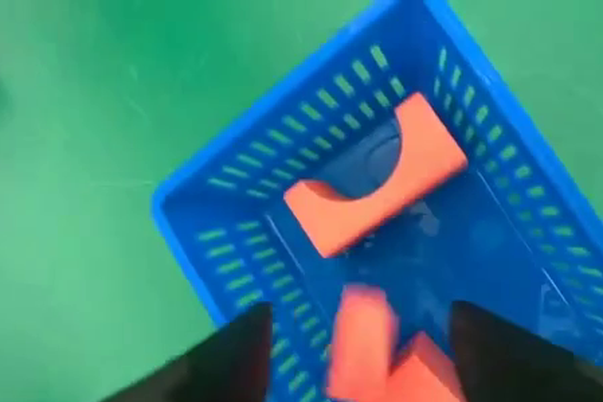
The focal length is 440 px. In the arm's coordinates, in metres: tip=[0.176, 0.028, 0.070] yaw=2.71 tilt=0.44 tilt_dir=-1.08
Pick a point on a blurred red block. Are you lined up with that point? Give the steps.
Blurred red block: pixel (359, 348)
Where the gripper would land: (407, 272)
Error right in the image: about -0.010 m
Error up in the image: about -0.020 m
Image right, in the arm's axes = (cos(yaw), sin(yaw)) = (cos(2.71), sin(2.71)) = (-0.908, 0.418)
Image up, in the arm's axes = (-sin(yaw), cos(yaw)) = (-0.418, -0.908)
Move = error right * image right + error up * image up = -0.010 * (-0.908, 0.418) + (-0.020) * (-0.418, -0.908) = (0.017, 0.014) m
New position = tip + move = (0.176, 0.028) + (0.017, 0.014) = (0.193, 0.042) m
Length of the move = sqrt(0.017^2 + 0.014^2) = 0.022 m
Lined up (within 0.02 m)? 0.022 >= 0.02, so no
